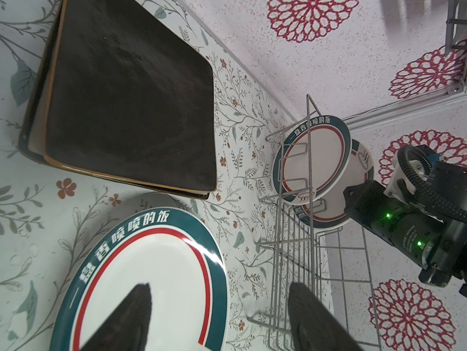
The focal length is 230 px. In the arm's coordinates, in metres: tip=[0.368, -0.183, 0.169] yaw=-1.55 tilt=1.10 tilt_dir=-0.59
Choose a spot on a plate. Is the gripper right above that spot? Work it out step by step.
Plate: pixel (161, 248)
Going straight down, the gripper lands at: (83, 278)
Gap right in the image ≈ 0.087 m
Gap up in the image ≈ 0.023 m
Image right, in the arm's axes = (cos(yaw), sin(yaw)) = (cos(-1.55), sin(-1.55)) = (0.021, -1.000)
Image up, in the arm's axes = (-sin(yaw), cos(yaw)) = (1.000, 0.021)
Move = gap right × image right + gap up × image up = 0.087 × (0.021, -1.000) + 0.023 × (1.000, 0.021) = (0.025, -0.087) m
New position = tip + move = (0.368, -0.183) + (0.025, -0.087) = (0.393, -0.270) m
Distance to move = √(0.025² + (-0.087)²) = 0.091 m
Lined up (within 0.02 m)? 0.091 ≥ 0.02, so no
